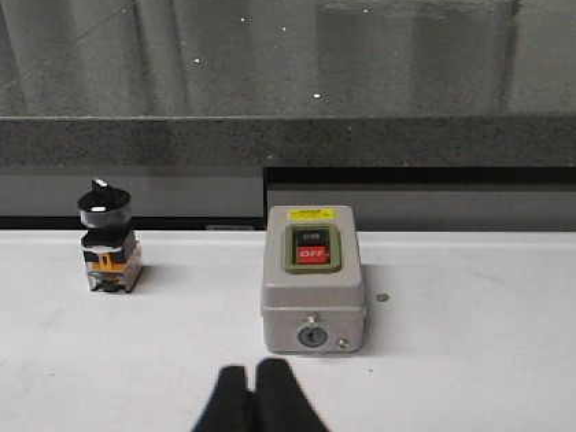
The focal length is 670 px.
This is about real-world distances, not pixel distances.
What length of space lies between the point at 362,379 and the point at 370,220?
0.18 metres

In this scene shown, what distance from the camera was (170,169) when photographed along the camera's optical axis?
50.1 cm

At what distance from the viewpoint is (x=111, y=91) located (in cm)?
54.6

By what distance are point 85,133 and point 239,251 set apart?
141 mm

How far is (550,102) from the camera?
490mm

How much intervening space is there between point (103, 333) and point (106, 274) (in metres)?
0.05

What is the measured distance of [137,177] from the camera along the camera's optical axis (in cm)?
51.2

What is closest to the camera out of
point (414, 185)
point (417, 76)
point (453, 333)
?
point (453, 333)

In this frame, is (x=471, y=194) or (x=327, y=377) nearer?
(x=327, y=377)

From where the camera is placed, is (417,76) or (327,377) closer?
(327,377)

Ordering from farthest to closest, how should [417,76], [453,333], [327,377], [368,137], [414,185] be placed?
1. [417,76]
2. [414,185]
3. [368,137]
4. [453,333]
5. [327,377]

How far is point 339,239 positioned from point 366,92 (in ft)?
0.53

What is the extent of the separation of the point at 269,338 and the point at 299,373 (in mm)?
27

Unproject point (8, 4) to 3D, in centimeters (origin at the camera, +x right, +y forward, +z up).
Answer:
(-38.3, 91.9, 29.0)

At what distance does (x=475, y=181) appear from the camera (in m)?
0.51

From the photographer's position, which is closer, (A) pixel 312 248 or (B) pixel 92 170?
(A) pixel 312 248

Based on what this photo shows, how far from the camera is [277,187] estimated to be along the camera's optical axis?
1.689 ft

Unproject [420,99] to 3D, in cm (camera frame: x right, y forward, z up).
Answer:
(9.6, 50.4, 8.5)

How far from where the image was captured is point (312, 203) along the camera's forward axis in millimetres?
521

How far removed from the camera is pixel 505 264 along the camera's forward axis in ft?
1.57

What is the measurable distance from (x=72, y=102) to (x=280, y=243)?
224 millimetres

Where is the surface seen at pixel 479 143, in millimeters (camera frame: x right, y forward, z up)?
(131, 476, 50)

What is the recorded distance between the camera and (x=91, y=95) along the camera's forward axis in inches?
21.07
